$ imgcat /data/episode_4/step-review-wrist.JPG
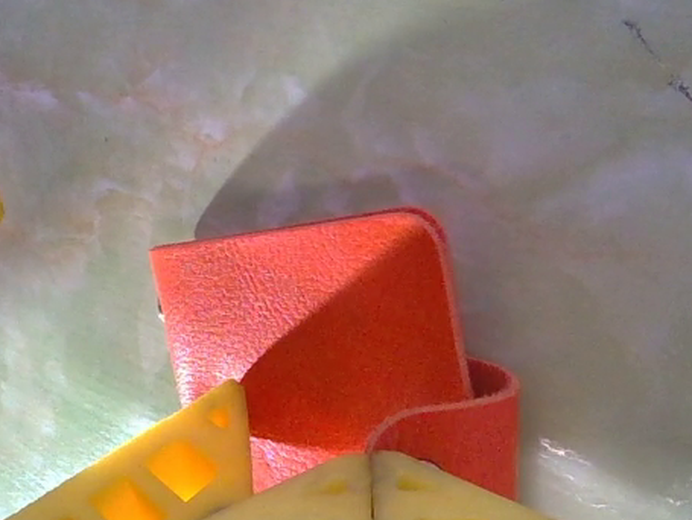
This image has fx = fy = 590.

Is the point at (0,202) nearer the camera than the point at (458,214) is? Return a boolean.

false

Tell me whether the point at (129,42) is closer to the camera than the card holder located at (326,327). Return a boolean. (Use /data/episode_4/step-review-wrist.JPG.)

false

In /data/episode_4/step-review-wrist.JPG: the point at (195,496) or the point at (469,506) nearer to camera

the point at (469,506)

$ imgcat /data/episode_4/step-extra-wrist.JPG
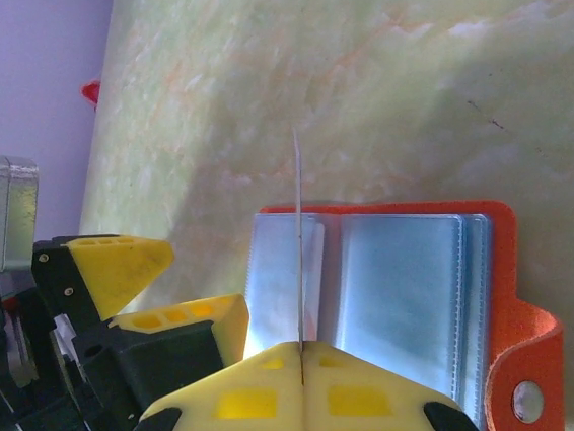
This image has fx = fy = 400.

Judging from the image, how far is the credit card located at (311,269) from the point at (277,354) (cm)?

10.2 cm

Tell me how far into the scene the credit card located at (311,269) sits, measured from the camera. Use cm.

18.5 cm

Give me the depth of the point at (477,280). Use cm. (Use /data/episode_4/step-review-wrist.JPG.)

11.2 cm

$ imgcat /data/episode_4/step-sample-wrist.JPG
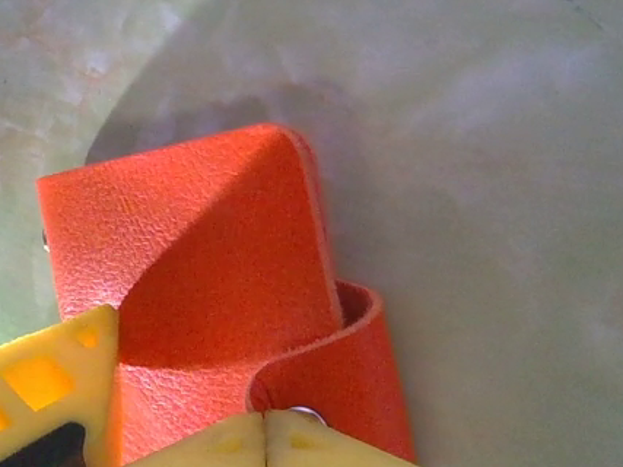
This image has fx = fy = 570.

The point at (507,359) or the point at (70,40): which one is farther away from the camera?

the point at (70,40)

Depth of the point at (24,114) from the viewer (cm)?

14.1 cm

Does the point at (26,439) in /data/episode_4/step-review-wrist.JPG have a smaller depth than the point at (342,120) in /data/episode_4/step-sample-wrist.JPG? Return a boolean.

false

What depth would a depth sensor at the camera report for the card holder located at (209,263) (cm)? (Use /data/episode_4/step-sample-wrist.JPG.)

10.6 cm

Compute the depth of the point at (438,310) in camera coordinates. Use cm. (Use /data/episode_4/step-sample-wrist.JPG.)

10.0 cm

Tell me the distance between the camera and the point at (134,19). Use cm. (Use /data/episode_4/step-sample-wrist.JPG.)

12.0 cm

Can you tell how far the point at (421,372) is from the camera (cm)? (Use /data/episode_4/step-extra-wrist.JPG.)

13.7 cm

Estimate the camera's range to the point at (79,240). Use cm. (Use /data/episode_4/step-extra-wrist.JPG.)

24.9 cm

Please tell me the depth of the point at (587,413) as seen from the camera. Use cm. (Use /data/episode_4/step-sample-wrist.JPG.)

9.2 cm

